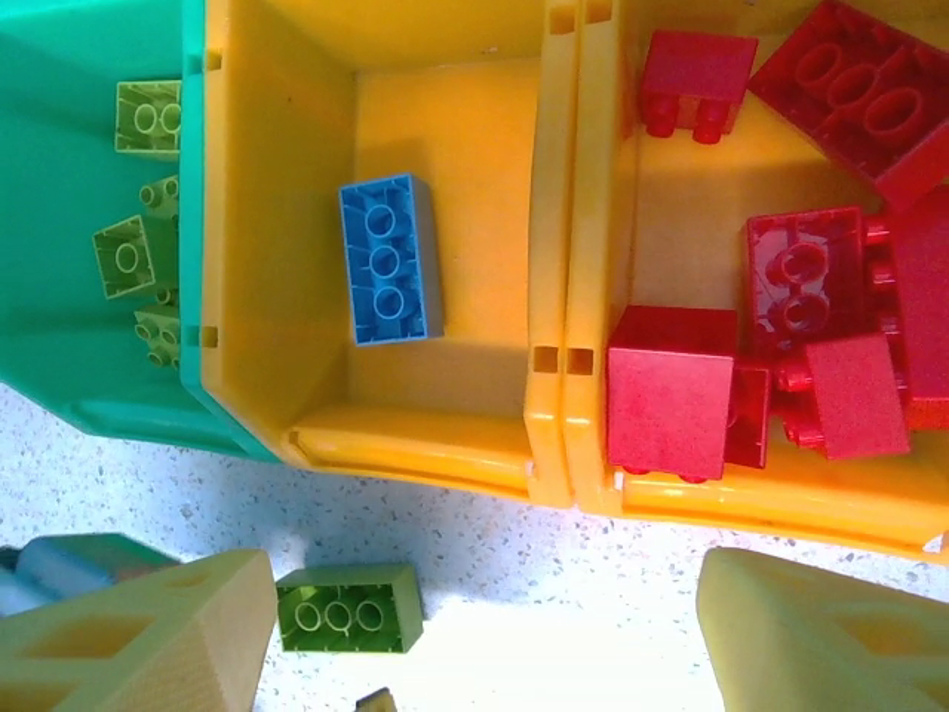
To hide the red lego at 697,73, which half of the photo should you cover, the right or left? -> right
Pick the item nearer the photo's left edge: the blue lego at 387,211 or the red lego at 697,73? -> the blue lego
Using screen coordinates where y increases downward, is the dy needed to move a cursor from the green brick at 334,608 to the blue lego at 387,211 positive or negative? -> negative
